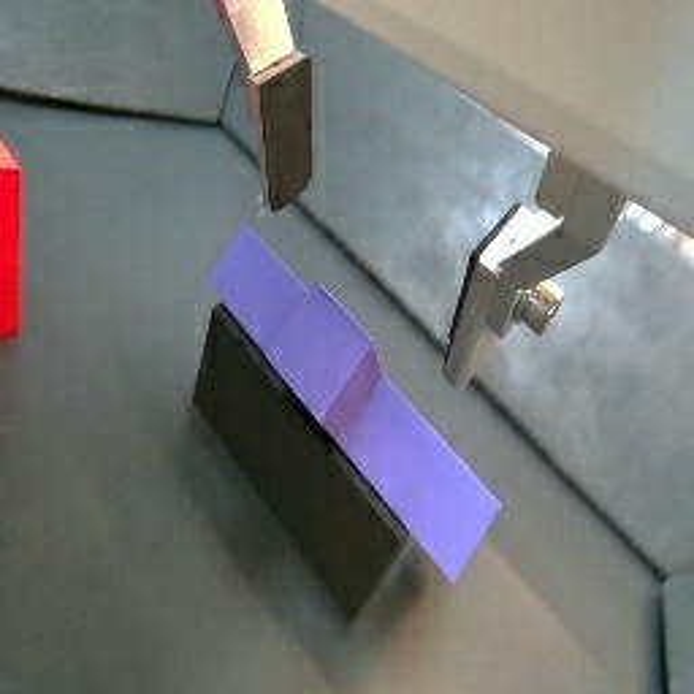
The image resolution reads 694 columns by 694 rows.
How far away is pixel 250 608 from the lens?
6.94 inches

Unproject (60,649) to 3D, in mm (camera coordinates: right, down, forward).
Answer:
(-93, 75, 141)

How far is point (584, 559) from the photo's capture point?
0.972ft

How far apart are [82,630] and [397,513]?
0.118 metres

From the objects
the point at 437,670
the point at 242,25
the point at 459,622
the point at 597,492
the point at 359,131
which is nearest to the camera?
the point at 242,25

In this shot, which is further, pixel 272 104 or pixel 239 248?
pixel 239 248

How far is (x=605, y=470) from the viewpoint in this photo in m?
0.344

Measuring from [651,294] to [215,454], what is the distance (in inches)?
15.27

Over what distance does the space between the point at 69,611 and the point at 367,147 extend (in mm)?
412

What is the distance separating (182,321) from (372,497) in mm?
158

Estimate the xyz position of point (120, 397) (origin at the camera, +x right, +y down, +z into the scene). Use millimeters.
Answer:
(-110, 18, 213)

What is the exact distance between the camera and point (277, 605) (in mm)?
182

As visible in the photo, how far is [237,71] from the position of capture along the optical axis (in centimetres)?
52.0

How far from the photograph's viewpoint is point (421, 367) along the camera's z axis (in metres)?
0.364

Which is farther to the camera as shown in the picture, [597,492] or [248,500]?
[597,492]

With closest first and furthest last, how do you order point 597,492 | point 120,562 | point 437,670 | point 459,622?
point 120,562
point 437,670
point 459,622
point 597,492

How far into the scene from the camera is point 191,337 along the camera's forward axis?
0.863ft

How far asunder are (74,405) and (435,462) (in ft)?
0.548

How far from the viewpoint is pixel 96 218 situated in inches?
11.67

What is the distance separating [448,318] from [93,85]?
0.366 m

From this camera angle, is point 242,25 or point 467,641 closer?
point 242,25

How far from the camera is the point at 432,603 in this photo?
218mm

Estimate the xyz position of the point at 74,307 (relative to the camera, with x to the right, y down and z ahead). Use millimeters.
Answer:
(-149, -18, 237)
